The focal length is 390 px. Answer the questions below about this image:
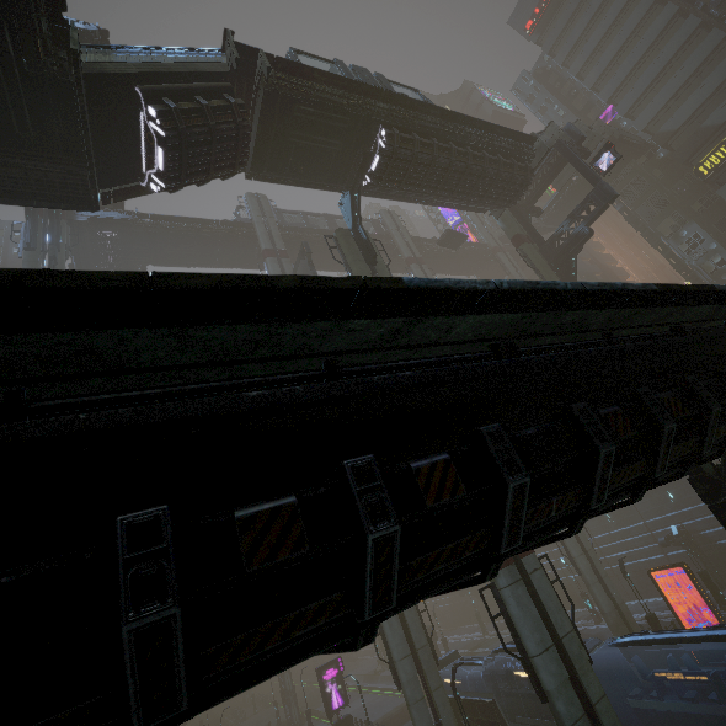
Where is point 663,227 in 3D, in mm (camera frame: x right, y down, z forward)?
(32507, -14813, 41169)

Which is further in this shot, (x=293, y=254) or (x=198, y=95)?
(x=293, y=254)

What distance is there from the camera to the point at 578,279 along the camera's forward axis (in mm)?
52440

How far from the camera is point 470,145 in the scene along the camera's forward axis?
22.7 meters

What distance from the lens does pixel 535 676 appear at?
12.7 m

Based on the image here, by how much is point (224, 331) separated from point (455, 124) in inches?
951

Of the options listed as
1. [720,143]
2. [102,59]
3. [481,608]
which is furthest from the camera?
[481,608]

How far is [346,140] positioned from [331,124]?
3.94 feet

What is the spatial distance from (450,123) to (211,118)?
43.9 ft

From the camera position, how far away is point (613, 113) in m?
45.5

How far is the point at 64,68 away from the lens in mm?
11794

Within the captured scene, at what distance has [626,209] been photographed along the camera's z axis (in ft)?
149

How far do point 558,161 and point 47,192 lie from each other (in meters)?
31.9

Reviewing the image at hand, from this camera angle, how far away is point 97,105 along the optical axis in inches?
518

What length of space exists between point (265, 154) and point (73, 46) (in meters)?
8.70

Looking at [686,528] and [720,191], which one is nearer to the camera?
[686,528]

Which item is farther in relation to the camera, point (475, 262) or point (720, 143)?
point (475, 262)

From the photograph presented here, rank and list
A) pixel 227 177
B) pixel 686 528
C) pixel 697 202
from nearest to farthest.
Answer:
pixel 227 177 < pixel 686 528 < pixel 697 202

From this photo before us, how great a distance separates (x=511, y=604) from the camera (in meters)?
13.5

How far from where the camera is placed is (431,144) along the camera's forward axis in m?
21.0

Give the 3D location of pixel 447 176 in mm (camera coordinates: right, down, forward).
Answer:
(4921, -10915, 22401)

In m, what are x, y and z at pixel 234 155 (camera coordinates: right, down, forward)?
(-5.54, -9.03, 16.88)

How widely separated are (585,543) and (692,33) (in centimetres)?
4816
